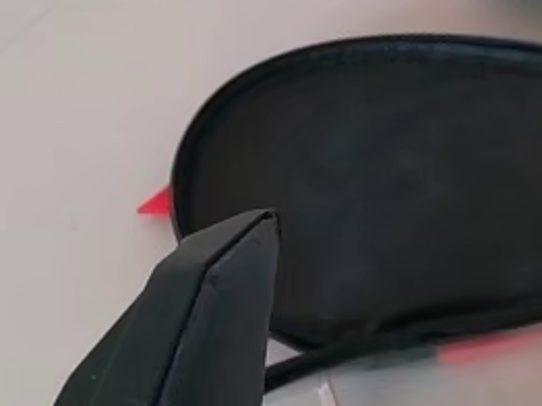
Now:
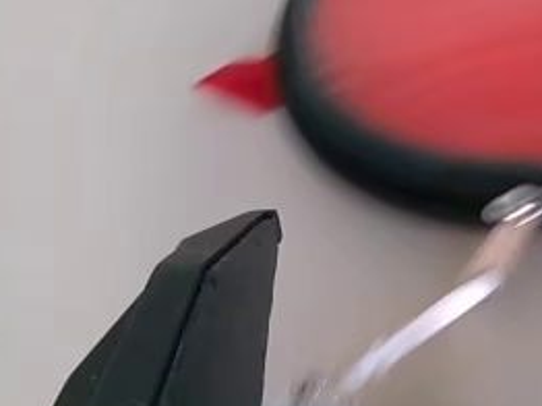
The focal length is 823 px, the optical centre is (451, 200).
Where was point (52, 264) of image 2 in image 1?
hidden
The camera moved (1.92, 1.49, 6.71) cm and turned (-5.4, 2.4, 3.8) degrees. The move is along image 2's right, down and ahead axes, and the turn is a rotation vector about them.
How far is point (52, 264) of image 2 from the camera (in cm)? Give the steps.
Match in image 1: hidden, so can't triangulate
Estimated depth ≈ 23.6 cm
